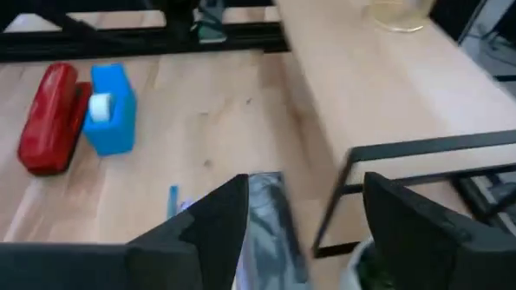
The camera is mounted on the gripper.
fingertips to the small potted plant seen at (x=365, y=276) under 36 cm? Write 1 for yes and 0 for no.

1

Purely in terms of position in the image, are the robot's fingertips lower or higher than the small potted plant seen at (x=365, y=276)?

higher

